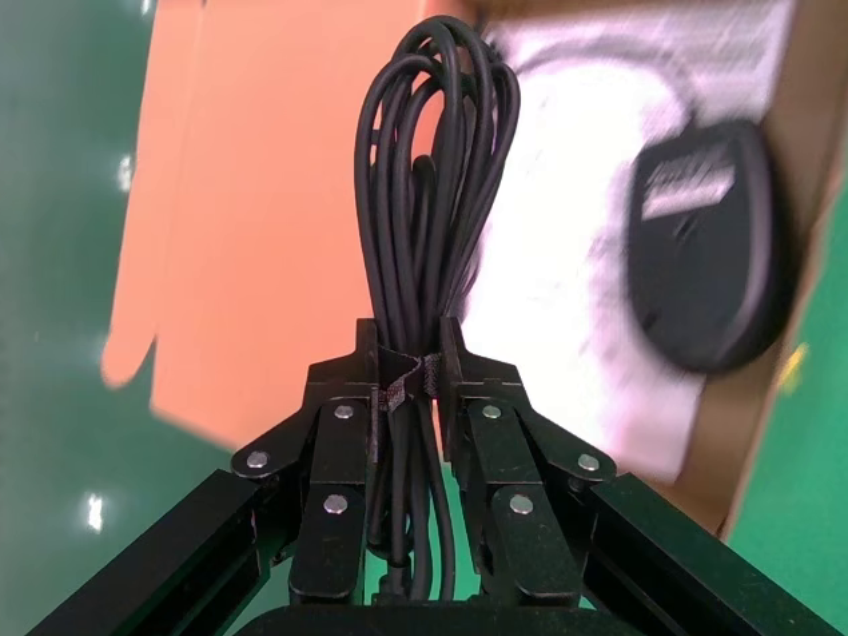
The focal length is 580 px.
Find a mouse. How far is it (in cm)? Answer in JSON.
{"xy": [707, 246], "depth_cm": 22.5}
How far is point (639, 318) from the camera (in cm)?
24.8
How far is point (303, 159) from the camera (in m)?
0.328
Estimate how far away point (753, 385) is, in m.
0.231
